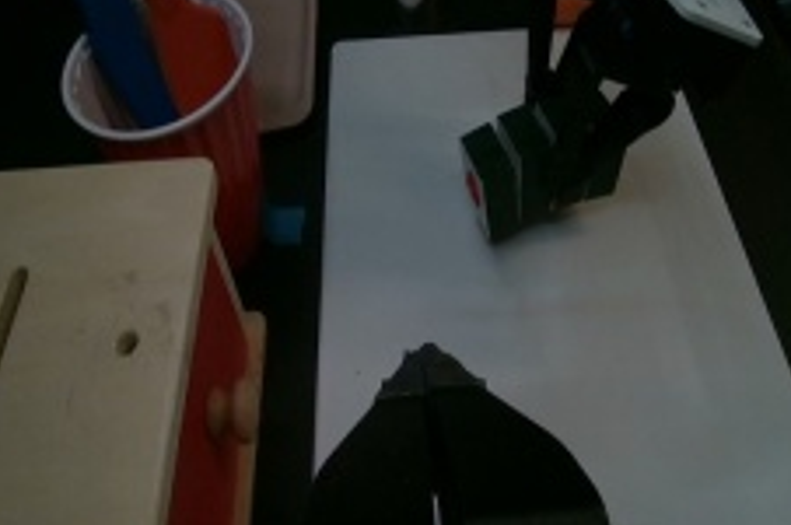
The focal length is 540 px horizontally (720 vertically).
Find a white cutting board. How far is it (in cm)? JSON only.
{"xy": [635, 330], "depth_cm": 31.2}
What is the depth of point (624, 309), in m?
0.318
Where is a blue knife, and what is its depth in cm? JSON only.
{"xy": [117, 36], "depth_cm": 27.7}
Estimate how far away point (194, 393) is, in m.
0.226
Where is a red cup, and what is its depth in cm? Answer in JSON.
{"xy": [225, 131], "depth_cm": 28.4}
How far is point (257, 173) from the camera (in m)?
0.323
